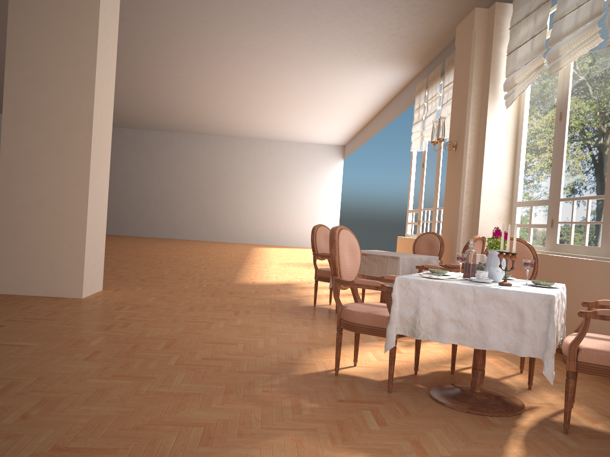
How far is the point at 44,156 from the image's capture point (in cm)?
535

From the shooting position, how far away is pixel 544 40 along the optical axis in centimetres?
487

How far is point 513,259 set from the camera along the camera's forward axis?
104 inches

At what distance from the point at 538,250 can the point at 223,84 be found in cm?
895

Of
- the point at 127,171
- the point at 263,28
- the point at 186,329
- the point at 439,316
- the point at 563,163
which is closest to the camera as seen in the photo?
the point at 439,316

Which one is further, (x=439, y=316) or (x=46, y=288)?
(x=46, y=288)

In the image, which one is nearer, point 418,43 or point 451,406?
point 451,406

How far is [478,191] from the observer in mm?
5808

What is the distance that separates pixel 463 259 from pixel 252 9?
6.08m

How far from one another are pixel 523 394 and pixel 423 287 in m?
1.05

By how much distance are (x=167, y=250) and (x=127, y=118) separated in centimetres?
632

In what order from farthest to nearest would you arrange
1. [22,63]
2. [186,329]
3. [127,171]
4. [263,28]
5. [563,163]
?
[127,171] → [263,28] → [22,63] → [563,163] → [186,329]

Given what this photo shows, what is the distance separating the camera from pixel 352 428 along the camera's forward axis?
2430 mm

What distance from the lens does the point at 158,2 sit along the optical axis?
7.72m

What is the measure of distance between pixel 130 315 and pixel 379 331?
103 inches

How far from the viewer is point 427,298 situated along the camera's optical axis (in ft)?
8.93

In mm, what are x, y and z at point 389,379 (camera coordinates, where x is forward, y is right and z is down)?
(2991, 481, 822)

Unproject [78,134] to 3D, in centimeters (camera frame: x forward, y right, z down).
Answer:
(537, -230, -103)

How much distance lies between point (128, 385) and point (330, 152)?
59.0 feet

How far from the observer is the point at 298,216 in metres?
20.2

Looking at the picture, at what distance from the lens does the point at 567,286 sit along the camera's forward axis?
4335 millimetres

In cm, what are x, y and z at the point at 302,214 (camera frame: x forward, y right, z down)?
(2022, -8, -78)
